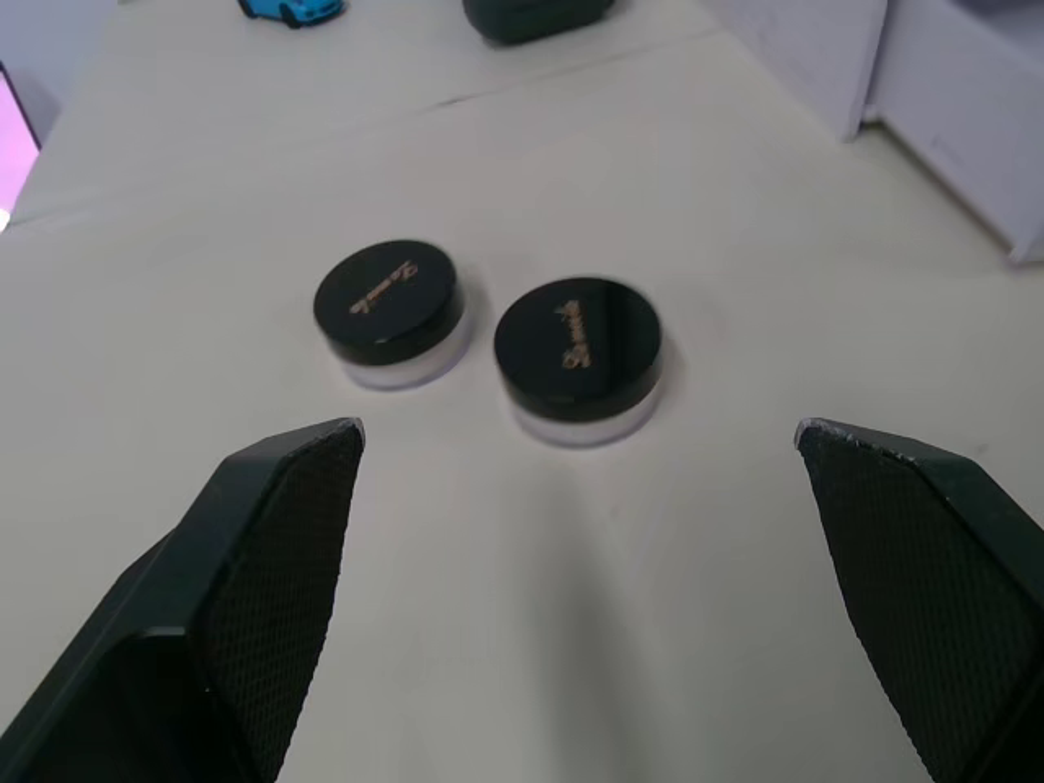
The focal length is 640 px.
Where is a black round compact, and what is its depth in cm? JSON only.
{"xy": [578, 343], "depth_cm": 19.3}
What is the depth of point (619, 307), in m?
0.20
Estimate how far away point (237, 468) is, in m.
0.07
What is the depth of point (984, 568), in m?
0.06
